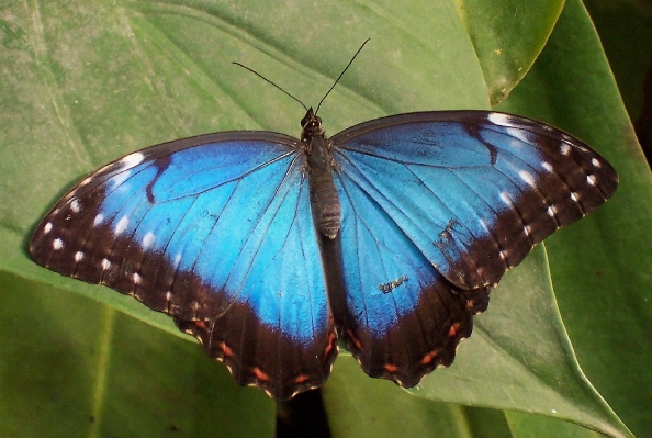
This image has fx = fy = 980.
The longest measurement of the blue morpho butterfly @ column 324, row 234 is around 110 mm.
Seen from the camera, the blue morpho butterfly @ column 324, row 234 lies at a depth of 192 mm.
